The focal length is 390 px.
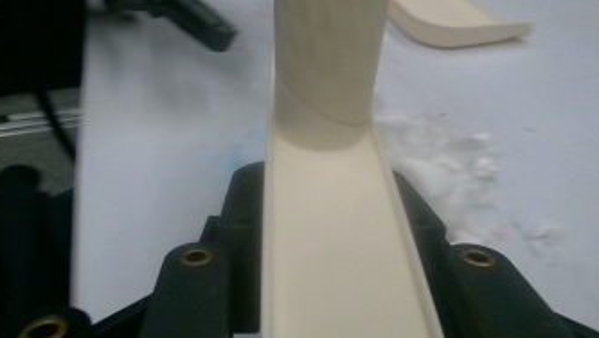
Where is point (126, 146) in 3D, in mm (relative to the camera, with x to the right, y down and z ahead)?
(-97, -13, 216)

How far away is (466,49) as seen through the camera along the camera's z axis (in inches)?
12.66

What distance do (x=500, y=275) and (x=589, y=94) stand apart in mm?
289

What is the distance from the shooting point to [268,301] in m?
0.07

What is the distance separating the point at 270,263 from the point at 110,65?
0.25 meters

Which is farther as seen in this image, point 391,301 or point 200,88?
point 200,88

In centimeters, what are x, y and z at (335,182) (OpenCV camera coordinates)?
(0.8, 0.3, 9.2)

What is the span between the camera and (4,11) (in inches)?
10.94

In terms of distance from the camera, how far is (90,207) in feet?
0.61

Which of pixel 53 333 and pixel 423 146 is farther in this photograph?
pixel 423 146

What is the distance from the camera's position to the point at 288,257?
76 mm

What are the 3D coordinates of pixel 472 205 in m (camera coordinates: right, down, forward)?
(0.089, 0.019, 0.204)

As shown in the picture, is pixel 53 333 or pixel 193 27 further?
pixel 193 27

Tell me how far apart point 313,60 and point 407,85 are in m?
0.20

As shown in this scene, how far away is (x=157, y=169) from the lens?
205mm

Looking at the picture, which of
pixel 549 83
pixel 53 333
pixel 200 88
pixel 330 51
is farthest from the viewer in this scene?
pixel 549 83

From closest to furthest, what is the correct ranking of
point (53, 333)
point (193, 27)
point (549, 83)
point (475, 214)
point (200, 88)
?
point (53, 333) → point (475, 214) → point (193, 27) → point (200, 88) → point (549, 83)

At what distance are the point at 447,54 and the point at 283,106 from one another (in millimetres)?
250

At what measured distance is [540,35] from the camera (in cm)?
35.0

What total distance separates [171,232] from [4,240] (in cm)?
10.8

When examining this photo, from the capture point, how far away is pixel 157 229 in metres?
0.18

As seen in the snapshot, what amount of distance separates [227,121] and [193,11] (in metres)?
0.06

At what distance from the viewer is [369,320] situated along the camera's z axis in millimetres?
66
